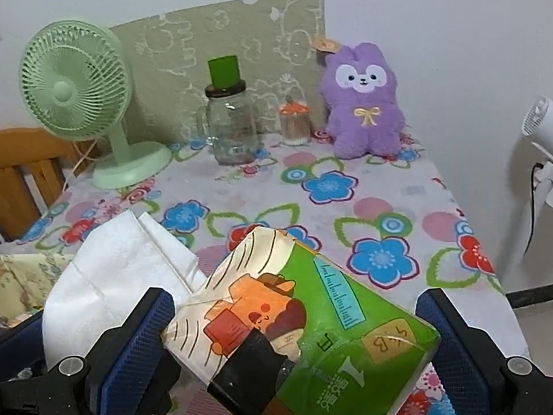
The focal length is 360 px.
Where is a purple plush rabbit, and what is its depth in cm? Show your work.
Location: (360, 84)
Edges: (329, 107), (396, 96)
Size in pixels = √((396 - 329)² + (107 - 96)²) = 68 px
Actual size ≈ 12.0 cm
Distance from the camera = focal length · actual size / size in pixels = 360 · 12.0 / 68 = 63.5 cm
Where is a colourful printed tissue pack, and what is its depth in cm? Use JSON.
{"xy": [308, 355], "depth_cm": 9.4}
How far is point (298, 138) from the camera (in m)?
0.672
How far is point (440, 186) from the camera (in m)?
0.501
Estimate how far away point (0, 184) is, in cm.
78.0
